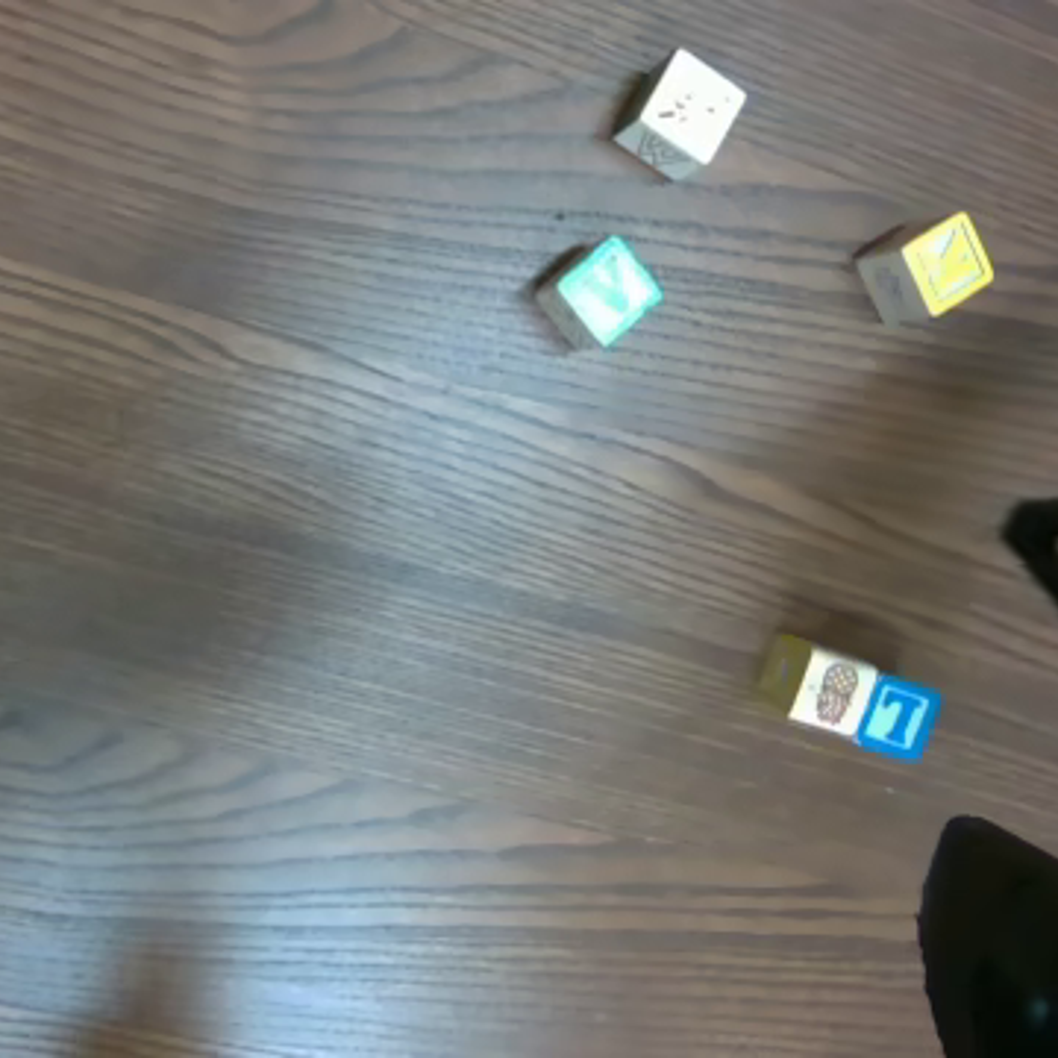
How wide is the cream block near [677, 116] where the fingers would close on it?
(A) 6.3 centimeters
(B) 1.7 centimeters
(C) 3.3 centimeters
(D) 12.2 centimeters
=> (C) 3.3 centimeters
how far away is the cream block near [677, 116] from the camera in this shot
(A) 56.5 centimeters
(B) 33.7 centimeters
(C) 94.7 centimeters
(D) 158.9 centimeters
=> (B) 33.7 centimeters
Estimate the distance from the camera to the green block near [603, 292].
(A) 16.3 centimeters
(B) 71.1 centimeters
(C) 34.1 centimeters
=> (C) 34.1 centimeters
